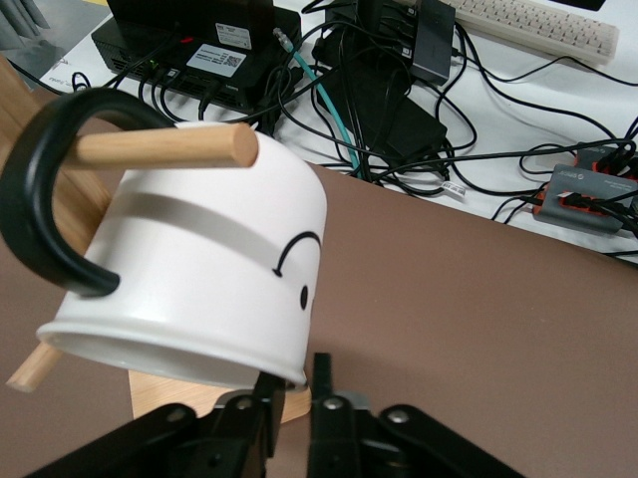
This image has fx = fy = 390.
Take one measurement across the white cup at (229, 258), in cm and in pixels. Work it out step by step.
True span ≈ 8.0 cm
Edge pixels: (92, 241), (317, 269)
Apparent span = √((317 − 92)² + (269 − 241)²) = 227 px
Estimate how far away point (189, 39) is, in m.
0.552
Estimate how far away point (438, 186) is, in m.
0.501
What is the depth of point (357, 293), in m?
0.421
